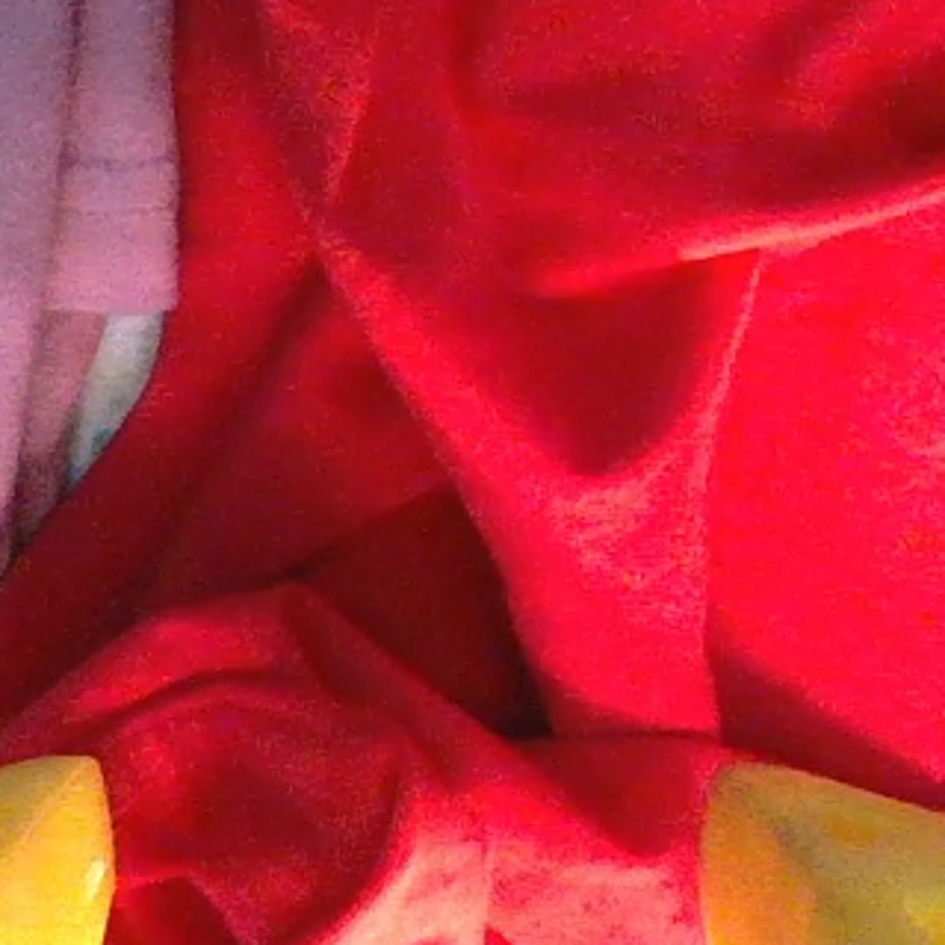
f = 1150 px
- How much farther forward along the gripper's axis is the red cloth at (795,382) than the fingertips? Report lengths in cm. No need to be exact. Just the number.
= 9
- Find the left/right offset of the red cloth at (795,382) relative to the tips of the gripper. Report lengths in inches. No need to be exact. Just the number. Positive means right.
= +2
